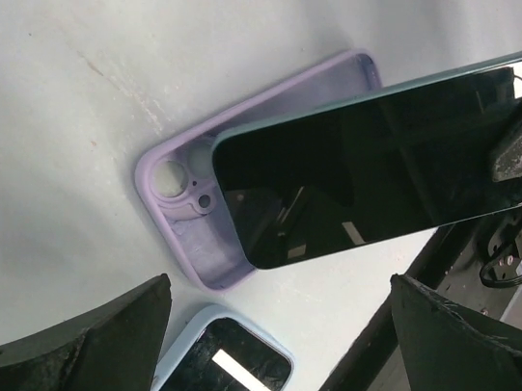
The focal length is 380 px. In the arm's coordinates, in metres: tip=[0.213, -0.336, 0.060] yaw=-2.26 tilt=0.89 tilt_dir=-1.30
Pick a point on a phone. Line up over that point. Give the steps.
Phone: pixel (388, 164)
Going straight down, the gripper lands at: (224, 255)
Error right in the image ≈ 0.049 m
Error up in the image ≈ 0.044 m
Image right, in the arm's axes = (cos(yaw), sin(yaw)) = (cos(-2.26), sin(-2.26)) = (-0.636, -0.772)
Image up, in the arm's axes = (-sin(yaw), cos(yaw)) = (0.772, -0.636)
Move = error right × image right + error up × image up = 0.049 × (-0.636, -0.772) + 0.044 × (0.772, -0.636) = (0.003, -0.066) m
Goal = tip + move = (0.213, -0.336) + (0.003, -0.066) = (0.216, -0.402) m
Distance to move = √(0.003² + (-0.066)²) = 0.066 m
Lined up already (within 0.02 m)? 0.066 ≥ 0.02, so no
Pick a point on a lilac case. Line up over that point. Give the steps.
Lilac case: pixel (193, 221)
Going straight down, the gripper lands at: (224, 255)
Error right in the image ≈ -0.015 m
Error up in the image ≈ 0.019 m
Image right, in the arm's axes = (cos(yaw), sin(yaw)) = (cos(-2.26), sin(-2.26)) = (-0.636, -0.772)
Image up, in the arm's axes = (-sin(yaw), cos(yaw)) = (0.772, -0.636)
Move = error right × image right + error up × image up = -0.015 × (-0.636, -0.772) + 0.019 × (0.772, -0.636) = (0.024, -0.001) m
Goal = tip + move = (0.213, -0.336) + (0.024, -0.001) = (0.237, -0.337) m
Distance to move = √(0.024² + (-0.001)²) = 0.024 m
Lined up already (within 0.02 m)? 0.024 ≥ 0.02, so no
